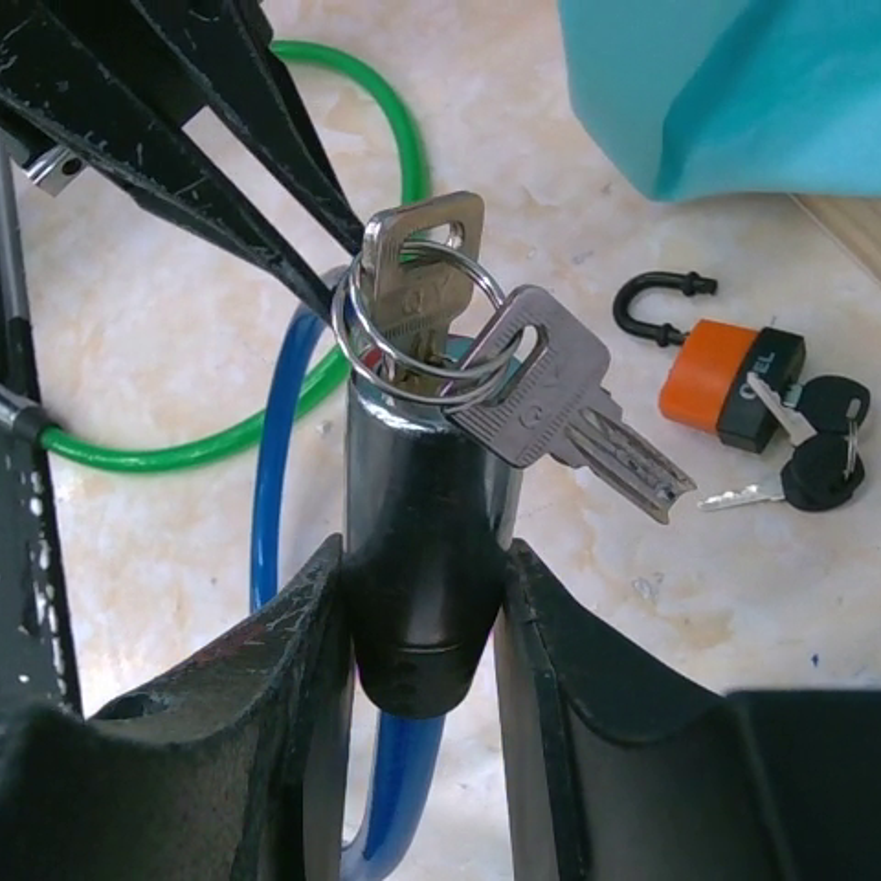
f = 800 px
Width-wise, the cylinder seen at <430, 487> comes in at 0.9 inches.
The direct distance between the cylinder seen at <430, 487> and the silver key seen at <419, 289> works out to 1.0 inches.
